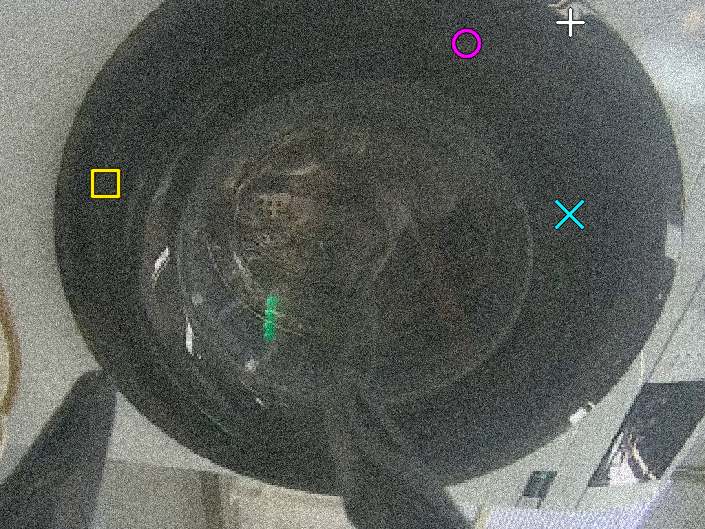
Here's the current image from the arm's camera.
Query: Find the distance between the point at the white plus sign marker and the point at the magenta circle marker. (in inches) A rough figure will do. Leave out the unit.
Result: 2
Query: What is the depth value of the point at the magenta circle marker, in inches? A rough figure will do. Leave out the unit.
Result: 13
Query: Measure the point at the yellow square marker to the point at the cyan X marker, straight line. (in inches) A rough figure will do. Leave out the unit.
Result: 13
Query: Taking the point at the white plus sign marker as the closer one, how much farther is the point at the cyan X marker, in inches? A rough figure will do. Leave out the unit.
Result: 3
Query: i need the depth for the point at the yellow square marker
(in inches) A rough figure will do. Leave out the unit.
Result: 14
